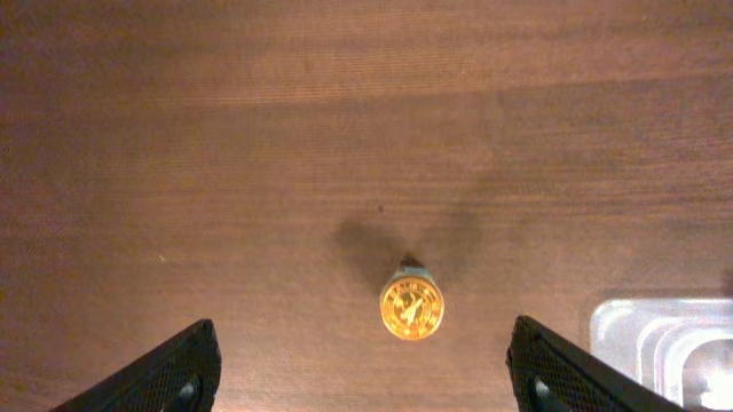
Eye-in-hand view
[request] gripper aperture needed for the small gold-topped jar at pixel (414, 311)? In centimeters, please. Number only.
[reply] 4.1
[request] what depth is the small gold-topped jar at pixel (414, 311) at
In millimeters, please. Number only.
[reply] 231
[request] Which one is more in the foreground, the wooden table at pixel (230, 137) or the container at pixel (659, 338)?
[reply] container
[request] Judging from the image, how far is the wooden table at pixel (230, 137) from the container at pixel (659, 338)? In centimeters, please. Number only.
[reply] 36.1
